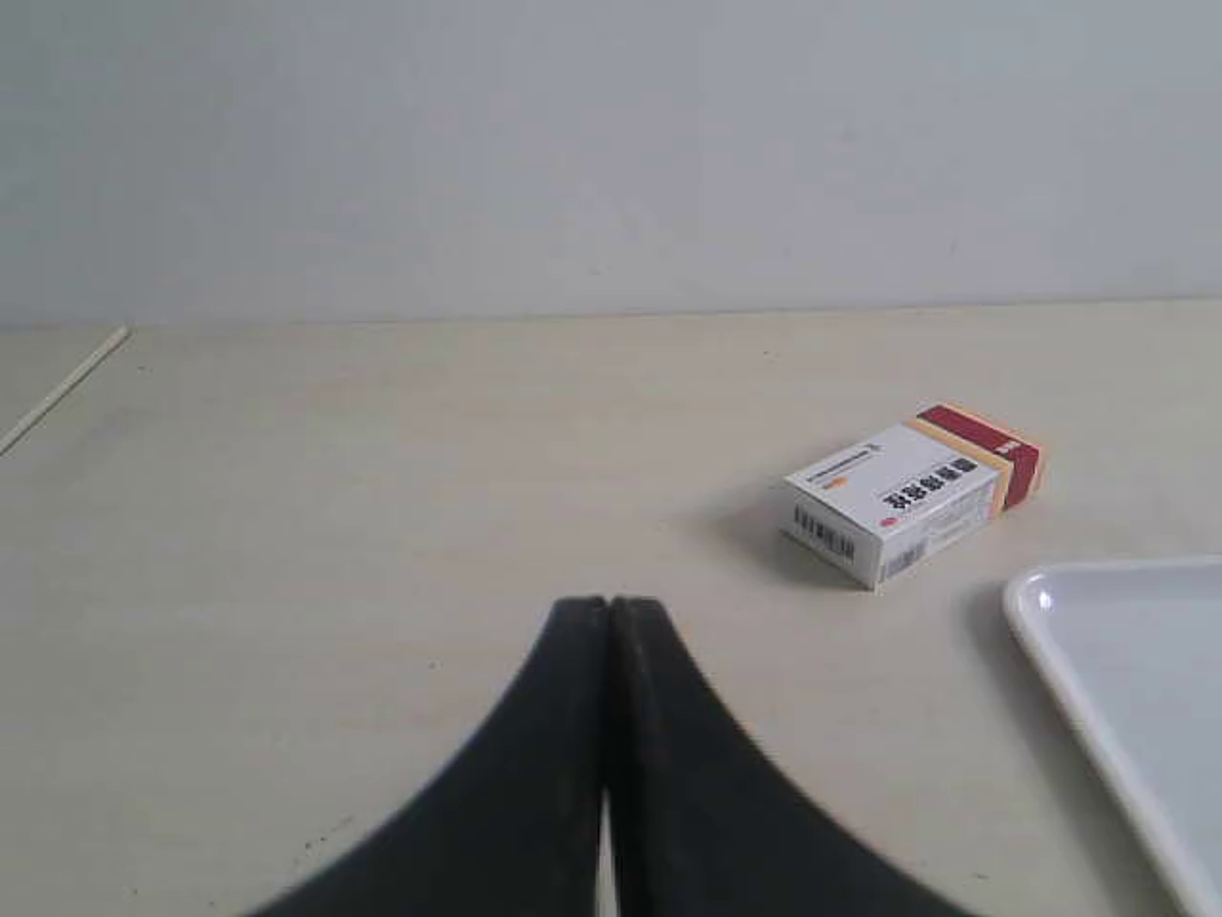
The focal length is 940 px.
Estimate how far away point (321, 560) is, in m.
0.454
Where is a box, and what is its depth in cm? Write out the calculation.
Position in the image: (915, 501)
Edges: (878, 432), (945, 545)
Span in pixels = sqrt((945 - 878)^2 + (545 - 432)^2) = 131 px
Actual span: about 6.4 cm
Depth = focal length * actual span / span in pixels = 940 * 6.4 / 131 = 45.9 cm
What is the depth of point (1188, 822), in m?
0.310
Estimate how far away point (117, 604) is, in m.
0.433
